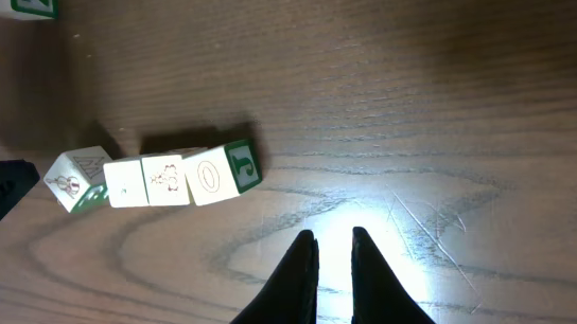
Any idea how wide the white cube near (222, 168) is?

29 mm

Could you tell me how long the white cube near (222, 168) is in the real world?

42 mm

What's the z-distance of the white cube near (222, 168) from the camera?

193 mm

